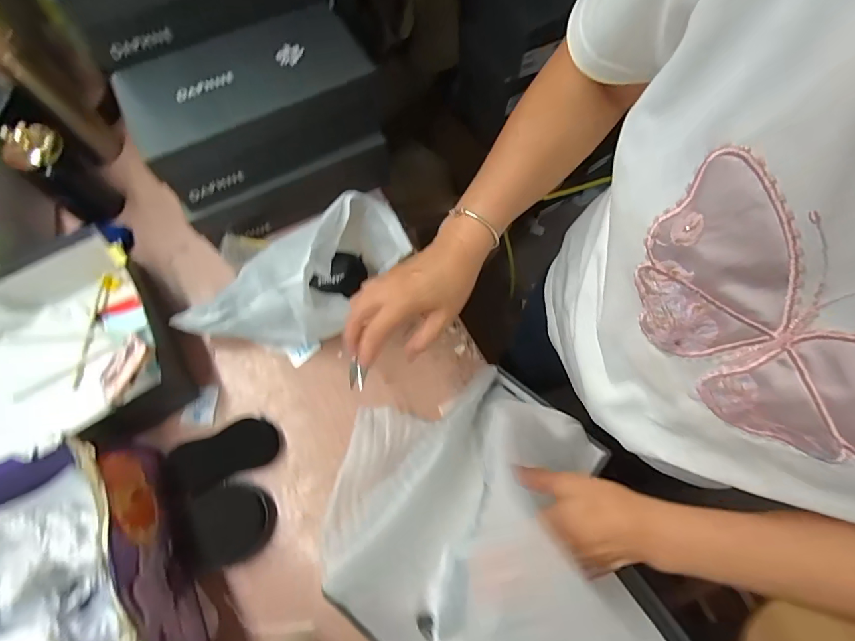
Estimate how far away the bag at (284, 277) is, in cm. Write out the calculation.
Endpoints: (198, 334), (379, 198)
Real size ≈ 28.9 cm
Size in pixels = √((379 - 198)² + (334 - 198)²) = 226 px
Focal length ≈ 430 px
Depth = focal length · real size / size in pixels = 430 · 28.9 / 226 = 55.0 cm
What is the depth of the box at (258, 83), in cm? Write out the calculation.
Endpoints: (125, 118), (354, 39)
Real size ≈ 31.8 cm
Size in pixels = √((354 - 125)² + (118 - 39)²) = 242 px
Depth = focal length · real size / size in pixels = 430 · 31.8 / 242 = 56.5 cm
